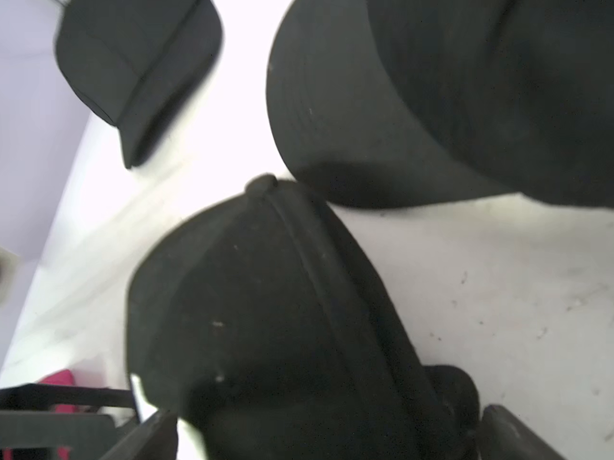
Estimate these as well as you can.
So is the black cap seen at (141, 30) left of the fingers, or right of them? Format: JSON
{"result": "left"}
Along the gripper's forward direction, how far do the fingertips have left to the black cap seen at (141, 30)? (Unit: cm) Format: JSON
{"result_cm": 31}
